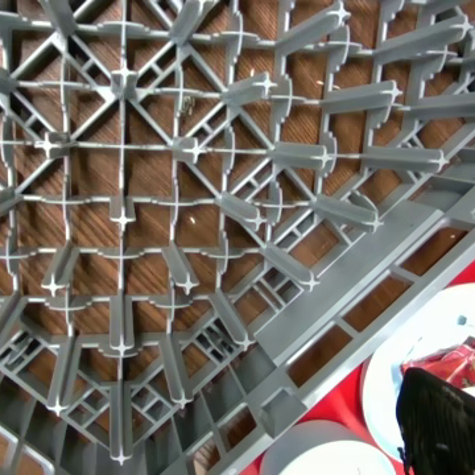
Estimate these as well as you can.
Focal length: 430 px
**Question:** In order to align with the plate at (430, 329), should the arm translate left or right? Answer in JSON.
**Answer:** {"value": "right"}

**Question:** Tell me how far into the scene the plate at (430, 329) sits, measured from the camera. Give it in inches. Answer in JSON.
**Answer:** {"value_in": 14.6}

